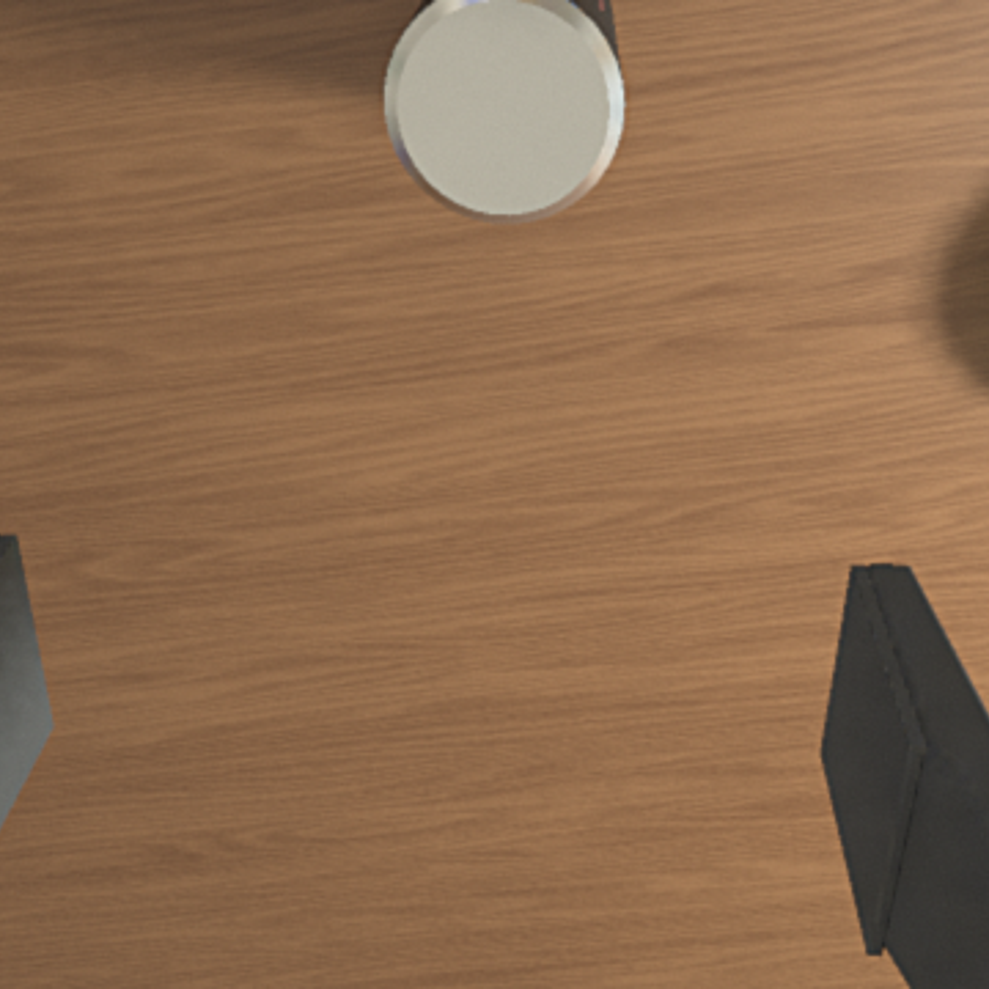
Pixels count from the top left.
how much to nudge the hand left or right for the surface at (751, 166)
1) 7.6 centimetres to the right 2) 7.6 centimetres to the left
1)
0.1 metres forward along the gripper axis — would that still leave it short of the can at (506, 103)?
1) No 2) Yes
2)
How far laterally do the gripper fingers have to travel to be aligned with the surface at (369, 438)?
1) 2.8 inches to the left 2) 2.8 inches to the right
1)
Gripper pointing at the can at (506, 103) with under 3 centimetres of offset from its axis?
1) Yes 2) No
1)
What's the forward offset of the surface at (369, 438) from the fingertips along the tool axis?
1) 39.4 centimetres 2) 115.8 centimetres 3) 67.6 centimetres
1)
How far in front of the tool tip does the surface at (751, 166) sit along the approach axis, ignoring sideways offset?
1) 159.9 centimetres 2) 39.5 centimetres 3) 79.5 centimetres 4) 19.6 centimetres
2)
